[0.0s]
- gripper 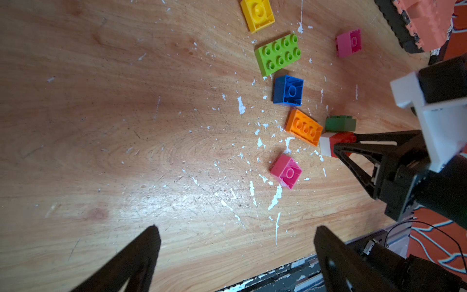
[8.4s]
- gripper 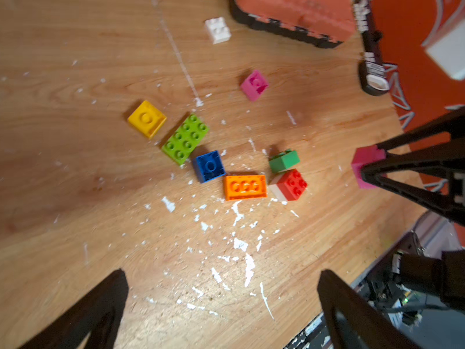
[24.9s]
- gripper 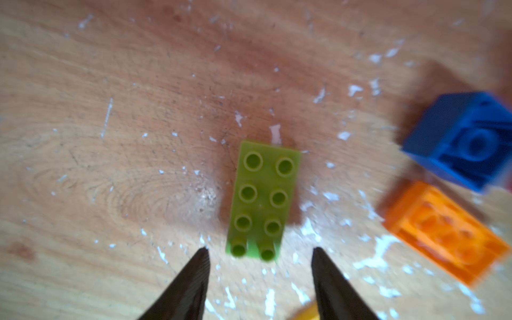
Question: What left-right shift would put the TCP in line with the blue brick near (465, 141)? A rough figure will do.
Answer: About 9 cm to the right, I think.

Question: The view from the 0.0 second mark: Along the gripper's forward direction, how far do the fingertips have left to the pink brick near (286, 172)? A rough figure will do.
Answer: Roughly 12 cm ahead of the tips.

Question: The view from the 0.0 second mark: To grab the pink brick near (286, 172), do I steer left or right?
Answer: Pretty sure it's right.

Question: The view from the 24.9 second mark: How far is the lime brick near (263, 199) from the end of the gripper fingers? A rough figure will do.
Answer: 3 cm from the fingertips.

